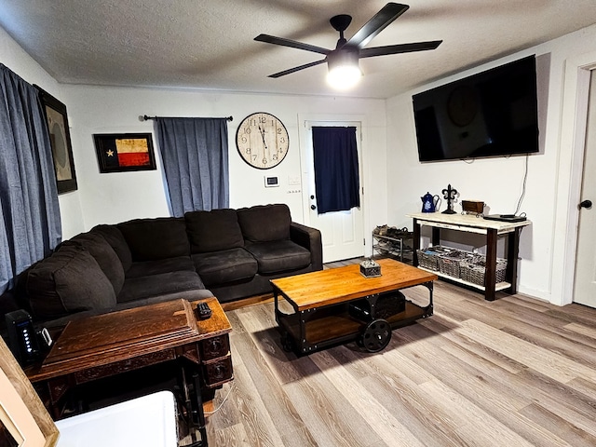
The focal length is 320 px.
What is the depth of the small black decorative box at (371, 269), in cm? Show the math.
Edges: (359, 268), (380, 268)
True size ≈ 17.5 cm
Apparent size = 380 - 359 = 21 px
Depth = focal length · true size / apparent size = 320 · 17.5 / 21 = 266.7 cm
